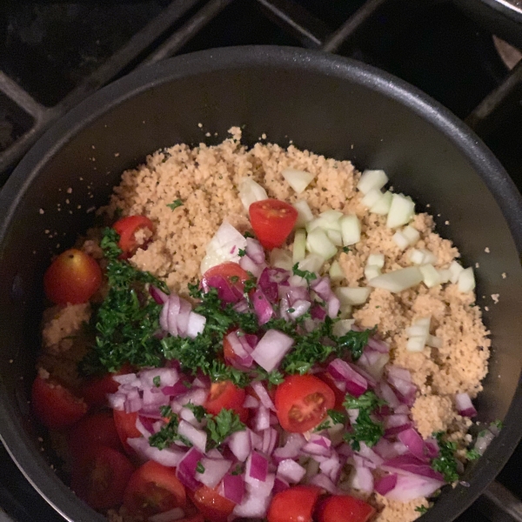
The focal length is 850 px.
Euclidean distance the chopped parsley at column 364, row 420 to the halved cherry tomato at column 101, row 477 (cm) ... 11.1
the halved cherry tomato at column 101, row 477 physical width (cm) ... 2.5
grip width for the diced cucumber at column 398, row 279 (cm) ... 1.0
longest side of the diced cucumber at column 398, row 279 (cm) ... 2.4
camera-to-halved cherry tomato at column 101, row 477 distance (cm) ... 35.1
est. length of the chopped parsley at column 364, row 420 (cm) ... 2.5
